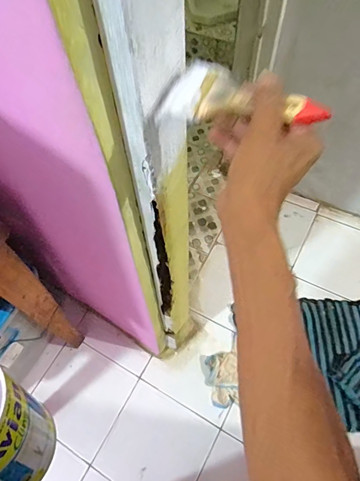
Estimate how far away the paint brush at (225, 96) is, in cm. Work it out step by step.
Edge pixels: (155, 108), (329, 110)
Physical span across the line of sight: about 16.1 cm
Apparent span = sqrt((329 - 155)^2 + (110 - 108)^2) = 174 px
Focal length: about 370 px
Distance = focal length * physical span / apparent span = 370 * 16.1 / 174 = 34.2 cm
